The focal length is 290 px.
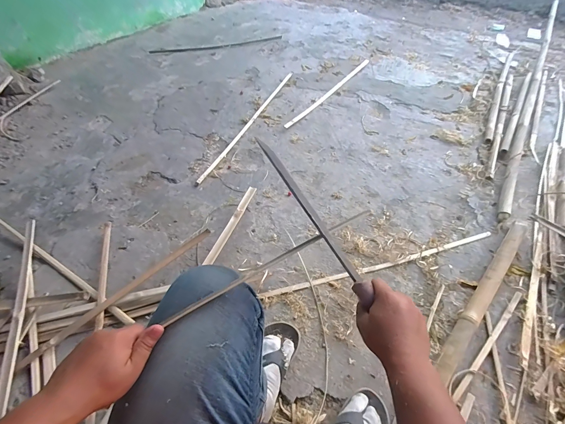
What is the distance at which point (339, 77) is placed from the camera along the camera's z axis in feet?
6.12

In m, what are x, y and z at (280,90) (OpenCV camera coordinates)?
(-0.011, -0.745, 1.763)

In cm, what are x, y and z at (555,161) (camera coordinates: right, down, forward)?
(119.2, -21.9, 125.1)

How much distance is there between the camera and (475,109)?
62.23 inches

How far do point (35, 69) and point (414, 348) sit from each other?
2756 mm

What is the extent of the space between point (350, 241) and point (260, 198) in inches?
15.34

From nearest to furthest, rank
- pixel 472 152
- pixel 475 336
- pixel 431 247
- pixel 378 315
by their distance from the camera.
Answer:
pixel 378 315 → pixel 475 336 → pixel 431 247 → pixel 472 152

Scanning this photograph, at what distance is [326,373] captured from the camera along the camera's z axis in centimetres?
75.0

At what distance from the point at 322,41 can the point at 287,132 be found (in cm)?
138.4

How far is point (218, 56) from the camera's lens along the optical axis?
7.278 ft

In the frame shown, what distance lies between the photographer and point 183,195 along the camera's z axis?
1160mm

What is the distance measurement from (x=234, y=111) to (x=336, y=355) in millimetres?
1312

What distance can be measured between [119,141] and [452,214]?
4.989 ft

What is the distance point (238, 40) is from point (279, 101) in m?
1.16

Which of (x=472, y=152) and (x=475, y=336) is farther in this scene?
(x=472, y=152)

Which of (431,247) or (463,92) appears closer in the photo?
(431,247)

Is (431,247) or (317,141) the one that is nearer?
(431,247)

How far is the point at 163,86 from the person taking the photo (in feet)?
5.92

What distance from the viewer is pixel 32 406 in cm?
30.6

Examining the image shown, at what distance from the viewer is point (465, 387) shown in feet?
2.34

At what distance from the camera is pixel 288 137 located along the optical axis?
1.43 m

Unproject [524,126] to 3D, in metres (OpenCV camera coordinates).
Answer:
(1.181, -0.416, 1.402)

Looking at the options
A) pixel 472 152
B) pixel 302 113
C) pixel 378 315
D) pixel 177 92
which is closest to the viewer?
pixel 378 315
